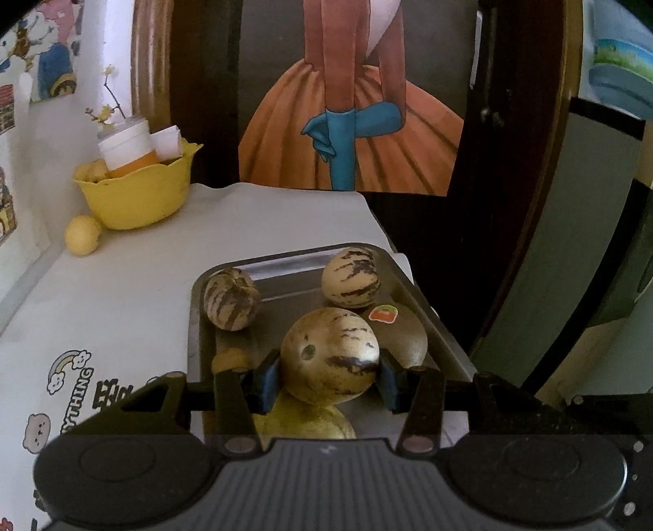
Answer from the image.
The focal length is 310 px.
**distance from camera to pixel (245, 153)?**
Roughly 693 millimeters.

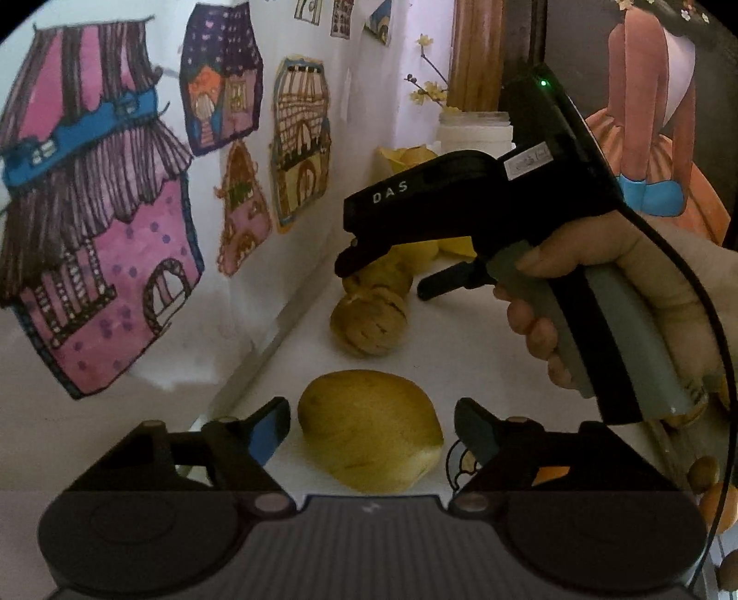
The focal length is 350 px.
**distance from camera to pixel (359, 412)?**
Roughly 129 millimeters.

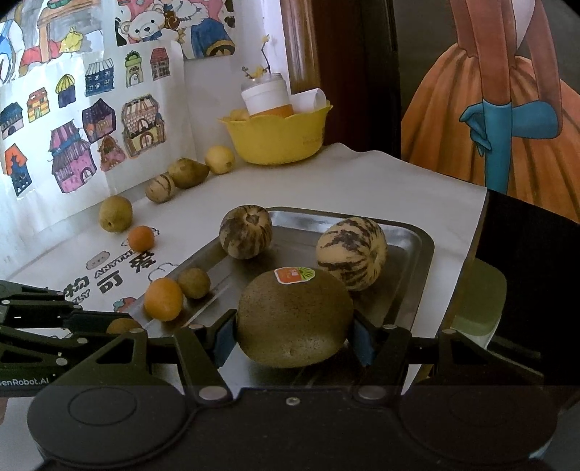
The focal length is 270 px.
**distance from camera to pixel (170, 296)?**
Roughly 191 millimeters.

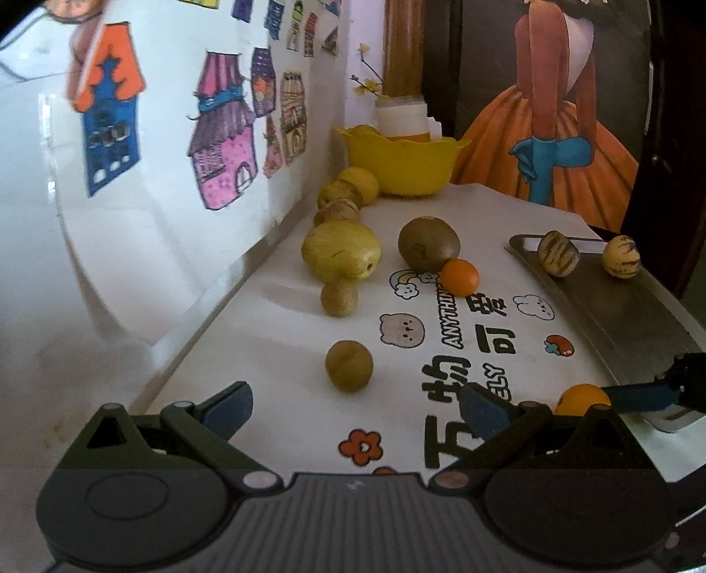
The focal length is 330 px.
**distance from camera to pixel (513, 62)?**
Roughly 585 millimeters.

